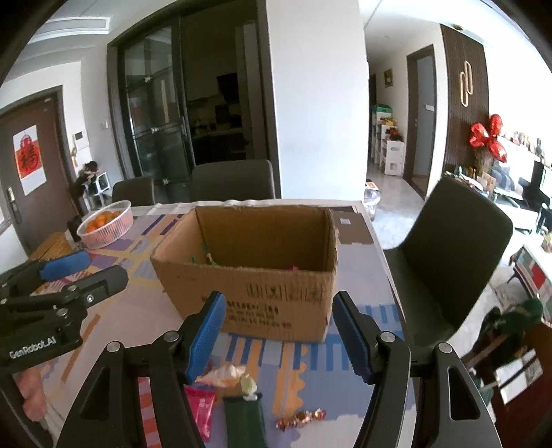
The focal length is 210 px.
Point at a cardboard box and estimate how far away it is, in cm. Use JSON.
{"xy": [254, 243], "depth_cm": 37.0}
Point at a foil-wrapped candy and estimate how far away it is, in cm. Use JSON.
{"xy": [303, 417], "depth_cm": 18.0}
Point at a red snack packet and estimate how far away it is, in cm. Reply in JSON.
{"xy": [202, 400], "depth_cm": 19.9}
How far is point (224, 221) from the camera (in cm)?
35.6
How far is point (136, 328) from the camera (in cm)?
30.8
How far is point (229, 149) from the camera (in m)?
3.181
